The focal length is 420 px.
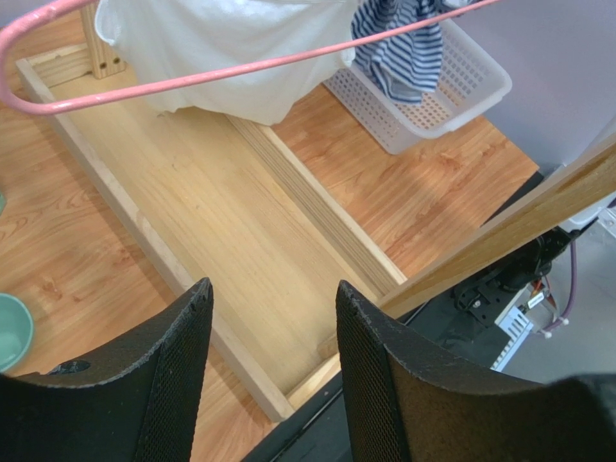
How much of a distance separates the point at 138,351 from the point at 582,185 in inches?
7.85

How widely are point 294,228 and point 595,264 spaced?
0.525 m

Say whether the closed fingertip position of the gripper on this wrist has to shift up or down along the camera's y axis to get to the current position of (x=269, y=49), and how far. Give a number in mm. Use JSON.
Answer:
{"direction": "up", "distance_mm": 204}

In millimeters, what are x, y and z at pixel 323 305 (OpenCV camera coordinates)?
(19, 97, 549)

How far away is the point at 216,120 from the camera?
0.633 m

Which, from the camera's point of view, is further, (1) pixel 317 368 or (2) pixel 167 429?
(1) pixel 317 368

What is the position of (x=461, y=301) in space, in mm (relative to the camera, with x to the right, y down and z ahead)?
(216, 100, 606)

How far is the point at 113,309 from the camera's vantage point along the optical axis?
473 millimetres

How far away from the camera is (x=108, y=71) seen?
1.987ft

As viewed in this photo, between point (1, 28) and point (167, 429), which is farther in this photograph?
point (1, 28)

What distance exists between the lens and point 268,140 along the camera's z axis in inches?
23.41

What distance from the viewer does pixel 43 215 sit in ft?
1.630

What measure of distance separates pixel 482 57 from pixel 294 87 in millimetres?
413

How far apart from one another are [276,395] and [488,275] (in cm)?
37.2

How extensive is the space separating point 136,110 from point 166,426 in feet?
1.987

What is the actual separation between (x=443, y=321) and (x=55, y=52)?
25.71 inches

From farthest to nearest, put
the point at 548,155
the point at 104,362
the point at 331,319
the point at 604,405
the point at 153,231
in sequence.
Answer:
the point at 548,155 → the point at 331,319 → the point at 153,231 → the point at 104,362 → the point at 604,405

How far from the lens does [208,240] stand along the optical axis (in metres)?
0.542

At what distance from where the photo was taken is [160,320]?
0.101 metres

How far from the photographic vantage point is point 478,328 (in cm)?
59.7

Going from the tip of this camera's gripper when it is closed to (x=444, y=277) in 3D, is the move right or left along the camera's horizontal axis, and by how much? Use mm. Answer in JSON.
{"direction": "right", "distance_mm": 104}

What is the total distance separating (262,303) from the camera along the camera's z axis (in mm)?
525

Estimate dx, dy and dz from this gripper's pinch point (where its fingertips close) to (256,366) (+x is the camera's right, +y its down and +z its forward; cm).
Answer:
(-4.3, 12.5, 29.5)

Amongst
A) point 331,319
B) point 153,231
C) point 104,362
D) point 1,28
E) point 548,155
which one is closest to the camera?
point 104,362

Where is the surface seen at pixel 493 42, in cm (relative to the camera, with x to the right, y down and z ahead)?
(33.4, -34.3, 78.3)

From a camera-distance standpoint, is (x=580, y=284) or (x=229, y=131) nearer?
(x=229, y=131)

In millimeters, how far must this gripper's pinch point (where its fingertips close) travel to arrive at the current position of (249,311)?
381
